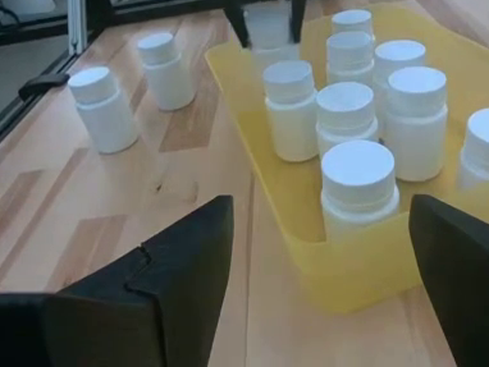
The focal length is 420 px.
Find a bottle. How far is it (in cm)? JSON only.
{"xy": [416, 93], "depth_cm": 25.0}
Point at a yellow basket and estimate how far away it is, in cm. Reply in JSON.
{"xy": [356, 269], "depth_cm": 19.4}
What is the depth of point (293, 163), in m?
0.327
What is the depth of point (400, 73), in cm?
26.9
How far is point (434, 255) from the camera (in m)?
0.090
